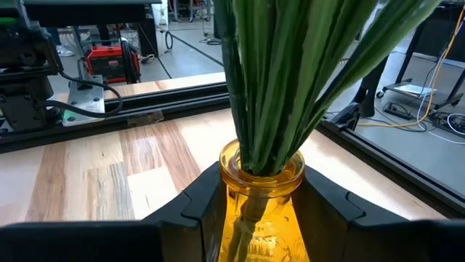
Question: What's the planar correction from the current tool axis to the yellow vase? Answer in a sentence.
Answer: Adjust 0.0 cm to the right and 1.6 cm down.

